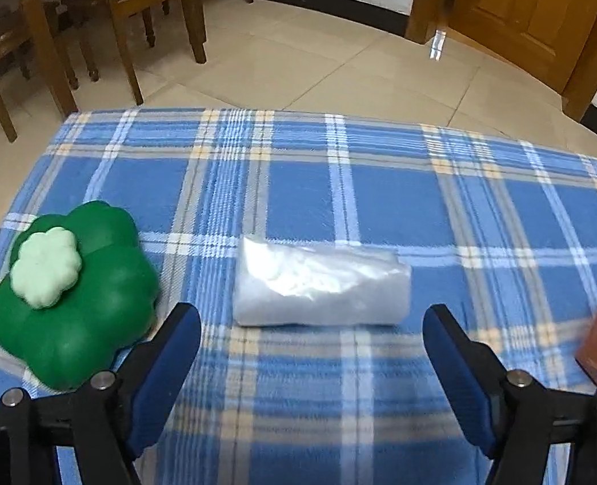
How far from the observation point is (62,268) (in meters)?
0.12

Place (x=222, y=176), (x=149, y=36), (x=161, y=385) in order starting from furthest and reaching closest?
(x=149, y=36)
(x=222, y=176)
(x=161, y=385)

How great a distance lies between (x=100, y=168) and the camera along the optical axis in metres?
0.20

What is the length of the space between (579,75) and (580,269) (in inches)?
66.76

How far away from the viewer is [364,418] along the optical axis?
0.13 metres

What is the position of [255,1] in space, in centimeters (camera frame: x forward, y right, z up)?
(175.6, -27.9, 144.7)

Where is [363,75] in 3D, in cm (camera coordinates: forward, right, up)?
(128.1, 25.8, 66.6)

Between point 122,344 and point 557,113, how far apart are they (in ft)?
5.96

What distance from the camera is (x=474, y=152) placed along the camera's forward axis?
8.58 inches

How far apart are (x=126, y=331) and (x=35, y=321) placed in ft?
0.14

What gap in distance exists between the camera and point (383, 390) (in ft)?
0.45

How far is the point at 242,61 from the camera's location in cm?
132.6

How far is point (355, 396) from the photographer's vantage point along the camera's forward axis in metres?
0.14

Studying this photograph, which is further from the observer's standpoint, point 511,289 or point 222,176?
point 222,176

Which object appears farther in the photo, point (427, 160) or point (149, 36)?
point (149, 36)

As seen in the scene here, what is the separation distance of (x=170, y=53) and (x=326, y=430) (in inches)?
66.08

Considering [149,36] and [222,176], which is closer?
[222,176]

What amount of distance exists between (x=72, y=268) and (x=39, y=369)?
4.9cm

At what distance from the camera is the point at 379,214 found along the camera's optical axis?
187mm

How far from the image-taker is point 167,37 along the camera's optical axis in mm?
1486

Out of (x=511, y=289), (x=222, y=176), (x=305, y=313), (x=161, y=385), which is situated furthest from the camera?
(x=222, y=176)

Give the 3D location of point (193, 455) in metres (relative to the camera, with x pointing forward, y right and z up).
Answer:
(0.120, -0.043, -0.087)
